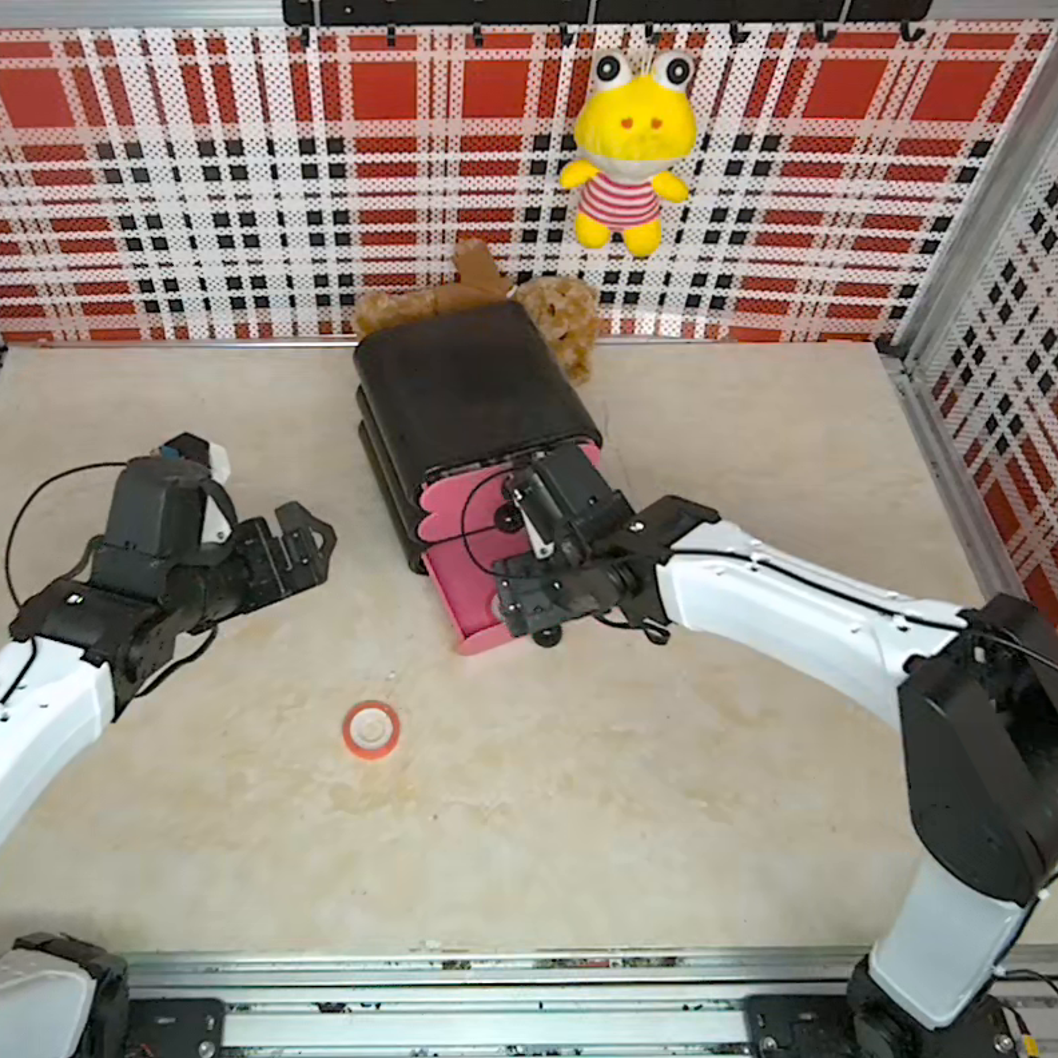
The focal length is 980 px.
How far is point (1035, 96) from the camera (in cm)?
98.8
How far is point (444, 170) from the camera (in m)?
1.108
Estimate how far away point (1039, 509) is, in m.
1.045
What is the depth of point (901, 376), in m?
1.238
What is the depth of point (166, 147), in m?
1.069
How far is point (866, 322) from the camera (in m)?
1.248
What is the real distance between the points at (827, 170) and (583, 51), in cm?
32.6
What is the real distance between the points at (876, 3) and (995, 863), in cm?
75.7
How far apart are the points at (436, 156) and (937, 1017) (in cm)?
88.3
